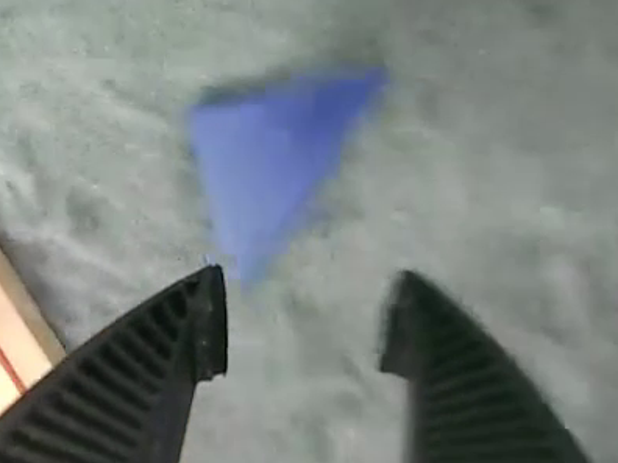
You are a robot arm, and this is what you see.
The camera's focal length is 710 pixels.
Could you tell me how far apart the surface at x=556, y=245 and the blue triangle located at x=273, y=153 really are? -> The segment joining the surface at x=556, y=245 and the blue triangle located at x=273, y=153 has a length of 0.073 m.
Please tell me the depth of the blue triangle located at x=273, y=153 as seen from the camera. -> From where the picture was taken, the blue triangle located at x=273, y=153 is about 0.172 m away.
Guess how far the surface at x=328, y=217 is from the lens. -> The surface at x=328, y=217 sits 0.178 m from the camera.
